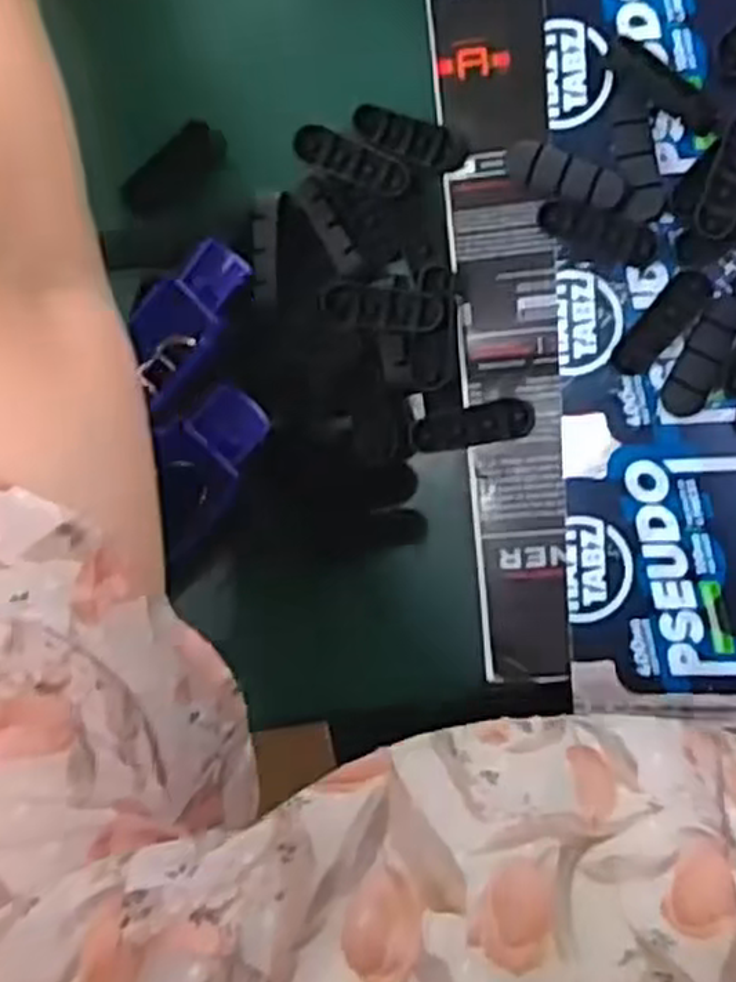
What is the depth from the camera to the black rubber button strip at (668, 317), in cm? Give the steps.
Opposite edges: (705, 274), (620, 374)
Physical size across the view ≈ 5.0 cm
Apparent size = sqrt((705 - 620)^2 + (374 - 274)^2) = 131 px
Focal length ≈ 960 px
Depth = focal length * physical size / apparent size = 960 * 5.0 / 131 = 36.6 cm
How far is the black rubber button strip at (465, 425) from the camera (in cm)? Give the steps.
Opposite edges: (410, 438), (535, 415)
Physical size across the view ≈ 5.0 cm
Apparent size = sqrt((535 - 410)^2 + (438 - 415)^2) = 127 px
Depth = focal length * physical size / apparent size = 960 * 5.0 / 127 = 37.8 cm
